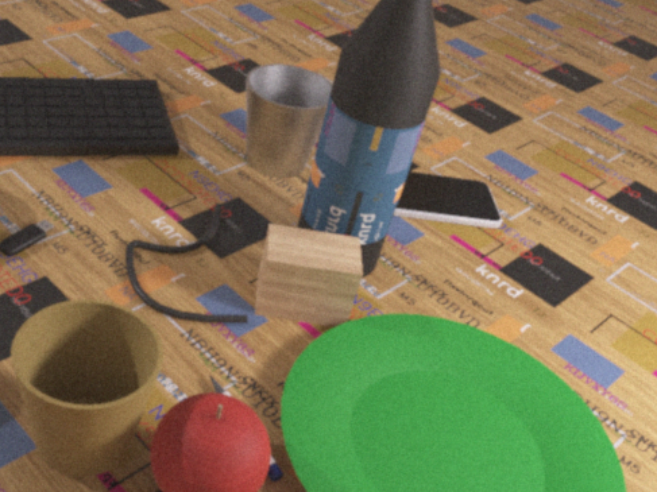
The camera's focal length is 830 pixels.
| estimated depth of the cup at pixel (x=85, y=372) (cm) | 53 |
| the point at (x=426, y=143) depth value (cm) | 93 |
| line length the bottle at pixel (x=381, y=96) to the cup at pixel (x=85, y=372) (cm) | 28 |
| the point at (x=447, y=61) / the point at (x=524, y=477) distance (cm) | 66 |
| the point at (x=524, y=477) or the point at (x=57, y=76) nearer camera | point at (x=524, y=477) |
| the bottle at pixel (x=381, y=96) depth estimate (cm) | 60 |
